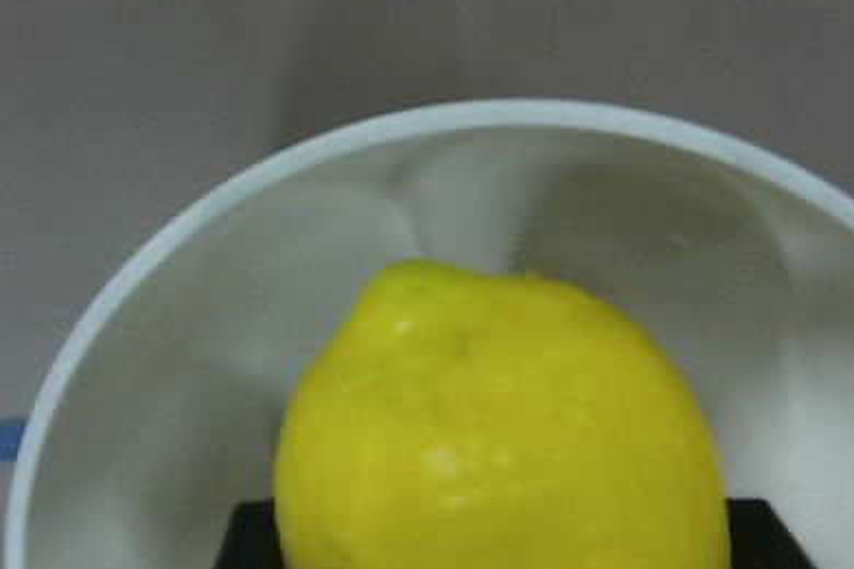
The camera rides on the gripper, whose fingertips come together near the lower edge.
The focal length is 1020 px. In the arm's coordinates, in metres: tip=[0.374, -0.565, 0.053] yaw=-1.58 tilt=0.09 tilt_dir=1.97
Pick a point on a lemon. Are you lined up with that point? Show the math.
Lemon: pixel (500, 511)
Spot straight below the gripper: (499, 548)
Gap right in the image ≈ 0.001 m
Gap up in the image ≈ 0.018 m
Image right, in the arm's axes = (cos(yaw), sin(yaw)) = (cos(-1.58), sin(-1.58)) = (-0.009, -1.000)
Image up, in the arm's axes = (-sin(yaw), cos(yaw)) = (1.000, -0.009)
Move = gap right · image right + gap up · image up = 0.001 · (-0.009, -1.000) + 0.018 · (1.000, -0.009) = (0.018, -0.001) m
New position = tip + move = (0.374, -0.565) + (0.018, -0.001) = (0.392, -0.566) m
Distance to move = √(0.018² + (-0.001)²) = 0.018 m
Lined up (within 0.02 m)? 0.018 < 0.02, so yes
